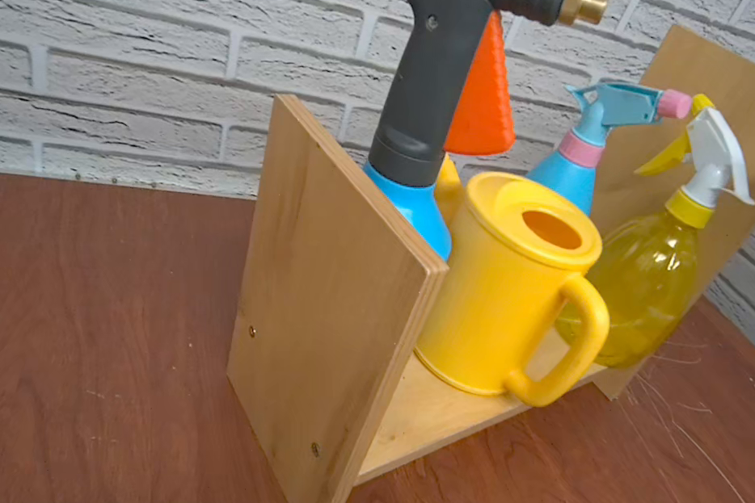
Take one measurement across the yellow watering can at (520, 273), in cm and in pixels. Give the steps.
Physical size: about 13.5 cm
Edges: (505, 391), (532, 182)
Apparent size = sqrt((532 - 505)^2 + (391 - 182)^2) = 211 px
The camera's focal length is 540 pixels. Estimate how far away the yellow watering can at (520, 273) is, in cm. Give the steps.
Distance from the camera = focal length * physical size / apparent size = 540 * 13.5 / 211 = 34.5 cm
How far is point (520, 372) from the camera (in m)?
0.374
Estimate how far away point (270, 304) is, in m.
0.345
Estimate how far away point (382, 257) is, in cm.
24.1
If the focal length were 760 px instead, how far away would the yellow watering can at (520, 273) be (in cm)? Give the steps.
Distance from the camera = focal length * physical size / apparent size = 760 * 13.5 / 211 = 48.6 cm
